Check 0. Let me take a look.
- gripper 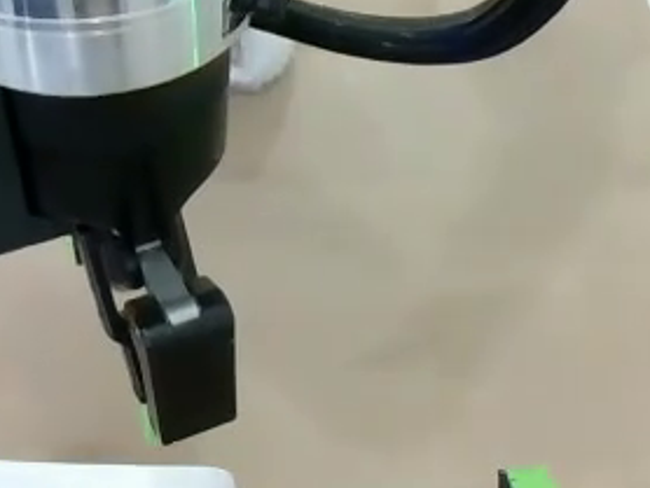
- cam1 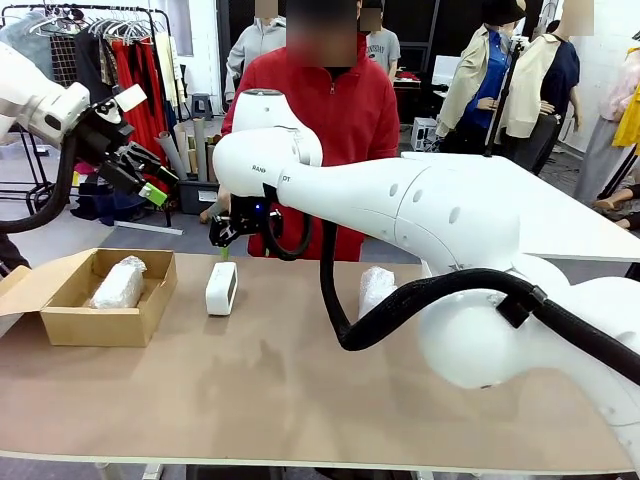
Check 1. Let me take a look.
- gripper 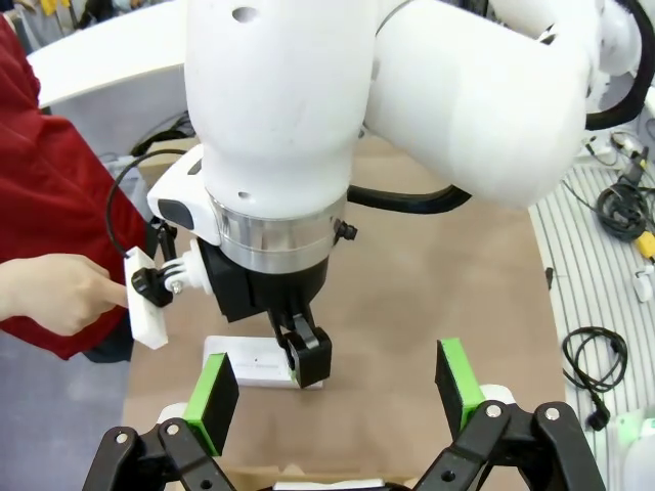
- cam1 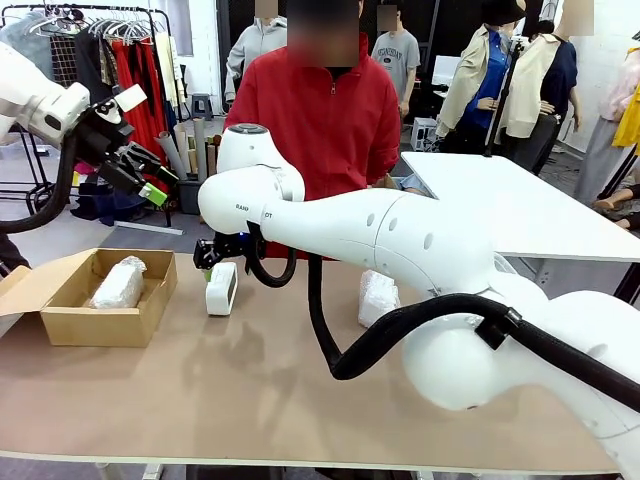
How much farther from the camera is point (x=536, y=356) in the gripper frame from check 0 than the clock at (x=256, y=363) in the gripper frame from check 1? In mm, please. 119mm
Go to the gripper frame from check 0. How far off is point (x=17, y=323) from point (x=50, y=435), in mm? 79mm
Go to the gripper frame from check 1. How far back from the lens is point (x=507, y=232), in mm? 533mm
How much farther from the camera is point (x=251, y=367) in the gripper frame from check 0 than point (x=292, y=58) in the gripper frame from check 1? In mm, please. 370mm
